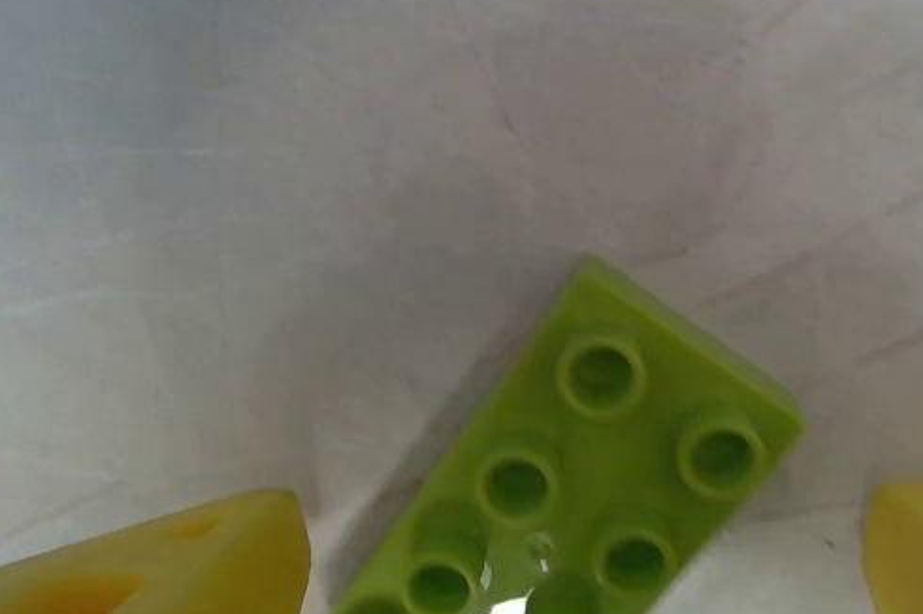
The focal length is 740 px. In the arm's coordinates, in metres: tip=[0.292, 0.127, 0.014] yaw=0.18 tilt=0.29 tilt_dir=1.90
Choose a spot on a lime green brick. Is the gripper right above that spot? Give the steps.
Lime green brick: at (562, 517)
Spot straight below the gripper: (583, 524)
Error right in the picture ≈ -0.002 m
Error up in the picture ≈ 0.004 m
Picture right, in the arm's axes = (cos(yaw), sin(yaw)) = (cos(0.18), sin(0.18)) = (0.984, 0.179)
Picture up, in the arm's axes = (-sin(yaw), cos(yaw)) = (-0.179, 0.984)
Move = error right × picture right + error up × picture up = -0.002 × (0.984, 0.179) + 0.004 × (-0.179, 0.984) = (-0.003, 0.004) m
New position = tip + move = (0.292, 0.127) + (-0.003, 0.004) = (0.289, 0.131) m
Distance to move = √((-0.003)² + 0.004²) = 0.005 m
Lined up (within 0.02 m)? 0.005 < 0.02, so yes
